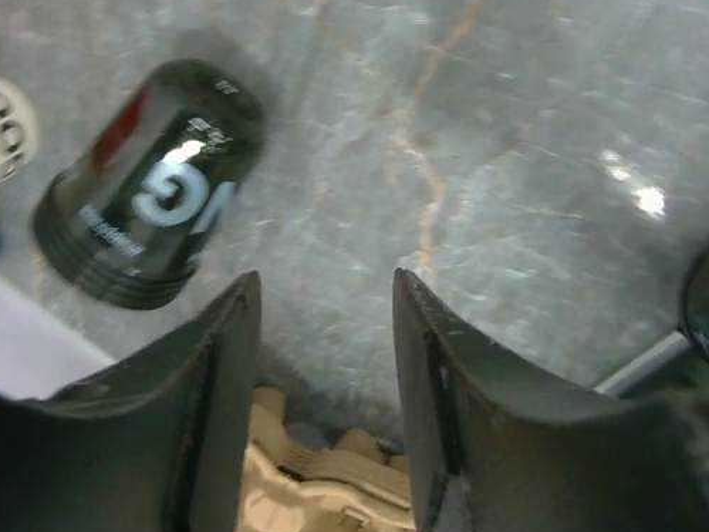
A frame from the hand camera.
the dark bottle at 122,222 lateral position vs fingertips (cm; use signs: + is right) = -9
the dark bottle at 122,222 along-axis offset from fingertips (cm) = 8
